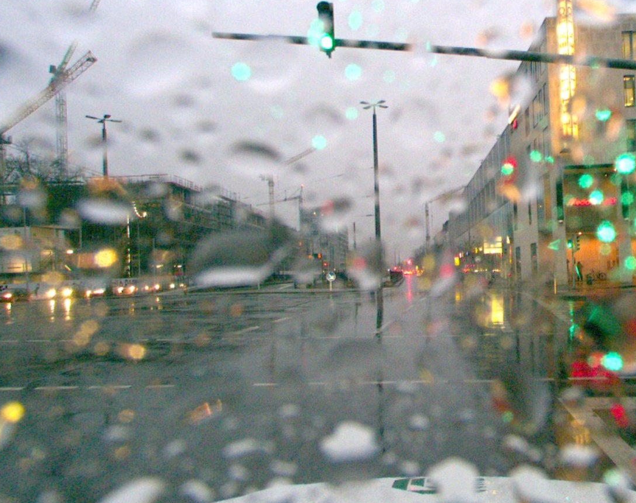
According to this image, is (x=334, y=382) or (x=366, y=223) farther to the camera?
(x=366, y=223)

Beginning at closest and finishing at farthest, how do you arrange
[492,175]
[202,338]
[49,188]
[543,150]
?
[202,338], [543,150], [492,175], [49,188]

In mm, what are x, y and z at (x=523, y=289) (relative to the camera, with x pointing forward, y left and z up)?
(52823, -20459, -3665)

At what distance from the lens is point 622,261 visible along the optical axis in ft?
133

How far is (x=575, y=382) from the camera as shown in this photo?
685 cm

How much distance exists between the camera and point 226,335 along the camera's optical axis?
13.2m

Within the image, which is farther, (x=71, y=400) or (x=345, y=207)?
(x=345, y=207)

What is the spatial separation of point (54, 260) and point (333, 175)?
50.8m

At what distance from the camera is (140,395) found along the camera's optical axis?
7.60 m

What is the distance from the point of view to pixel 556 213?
41.7 metres

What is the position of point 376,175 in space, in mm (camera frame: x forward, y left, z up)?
(45530, -5022, 6057)

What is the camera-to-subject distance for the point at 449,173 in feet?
179

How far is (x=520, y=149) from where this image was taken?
5406 cm

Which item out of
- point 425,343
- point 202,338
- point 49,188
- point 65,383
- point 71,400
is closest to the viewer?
point 71,400

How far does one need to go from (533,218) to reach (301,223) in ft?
74.9

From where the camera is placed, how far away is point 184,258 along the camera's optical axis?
6241 cm

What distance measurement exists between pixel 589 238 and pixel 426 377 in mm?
45302

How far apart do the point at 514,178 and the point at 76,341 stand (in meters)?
52.1

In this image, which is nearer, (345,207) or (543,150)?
(345,207)

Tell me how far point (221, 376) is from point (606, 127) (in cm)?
782

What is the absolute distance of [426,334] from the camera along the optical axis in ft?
40.1

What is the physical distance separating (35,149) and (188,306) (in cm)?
5721

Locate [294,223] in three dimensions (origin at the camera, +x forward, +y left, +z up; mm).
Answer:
(39694, 1198, 1857)
